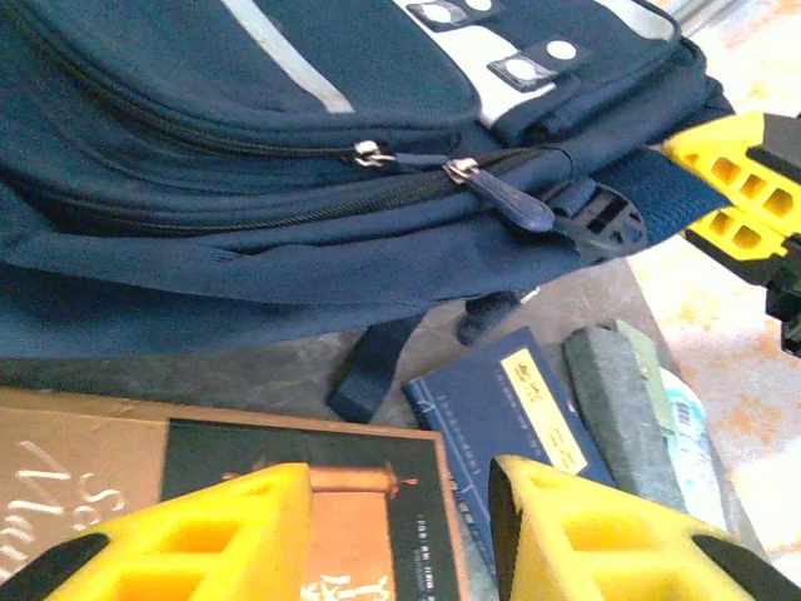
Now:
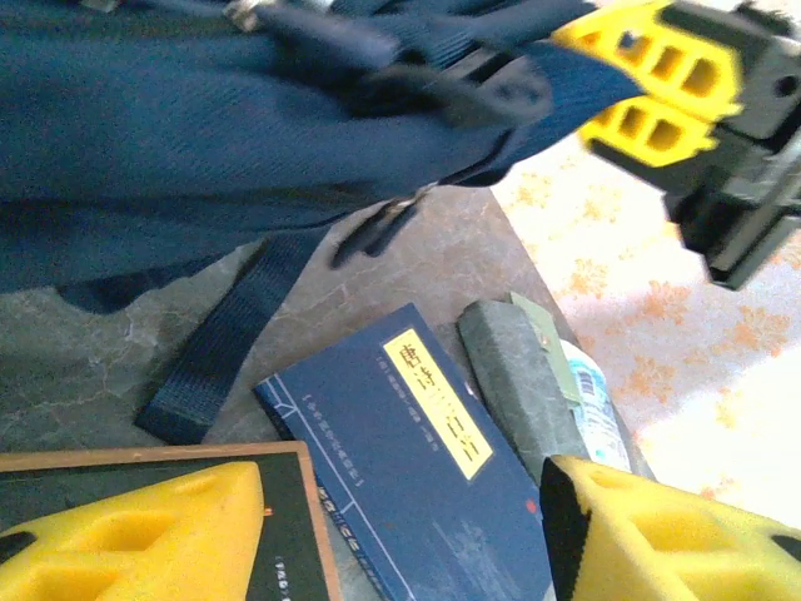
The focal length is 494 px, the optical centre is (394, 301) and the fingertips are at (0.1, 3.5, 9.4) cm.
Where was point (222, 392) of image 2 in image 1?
[384, 387]
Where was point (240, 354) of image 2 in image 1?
[395, 358]
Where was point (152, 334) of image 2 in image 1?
[336, 337]
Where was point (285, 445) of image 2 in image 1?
[426, 433]
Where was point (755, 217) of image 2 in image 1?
out of view
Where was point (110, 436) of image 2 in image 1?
[312, 409]
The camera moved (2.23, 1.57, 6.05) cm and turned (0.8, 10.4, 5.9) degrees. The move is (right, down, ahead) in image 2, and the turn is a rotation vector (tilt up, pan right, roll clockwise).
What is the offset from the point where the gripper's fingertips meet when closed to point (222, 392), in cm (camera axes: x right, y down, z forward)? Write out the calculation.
Match in image 1: (384, 387)
Lens distortion: small
With the camera's turn undone = (384, 387) rotated by (-0.8, -10.4, -5.9) degrees = (303, 401)
Parallax in x = 303 - 222 = 81 px
Pixels from centre = 303 - 394 = -91 px
Depth = (focal length · move right - pixels from centre · move ahead) / parallax = (494 · 2.23 - (-91) · 6.05) / 81 = (1101.62 - (-550.55)) / 81 = 1652.17 / 81 = 20.4 cm
Right of the camera = (x - centre x) · depth / focal length = (222 - 394) · 20.4 / 494 = -7.1 cm
Down from the camera = (y - centre y) · depth / focal length = (392 - 301) · 20.4 / 494 = 3.8 cm
From the fingertips = (right, down, depth) - fingertips = (-7.1, 3.8, 20.4) - (0.1, 3.5, 9.4) = (-7.2, 0.3, 11.0) cm
Between the fingers? no
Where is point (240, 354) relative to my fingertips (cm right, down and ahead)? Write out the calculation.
Match in image 1: (395, 358)
Lens distortion: small
With the camera's turn undone = (395, 358) rotated by (-0.8, -10.4, -5.9) degrees = (311, 370)
Parallax in x = 311 - 240 = 71 px
Pixels from centre = 311 - 394 = -83 px
Depth = (focal length · move right - pixels from centre · move ahead) / parallax = (494 · 2.23 - (-83) · 6.05) / 71 = (1101.62 - (-502.15)) / 71 = 1603.77 / 71 = 22.6 cm
Right of the camera = (x - centre x) · depth / focal length = (240 - 394) · 22.6 / 494 = -7.0 cm
Down from the camera = (y - centre y) · depth / focal length = (354 - 301) · 22.6 / 494 = 2.4 cm
From the fingertips = (right, down, depth) - fingertips = (-7.0, 2.4, 22.6) - (0.1, 3.5, 9.4) = (-7.1, -1.1, 13.2) cm
Between the fingers? no
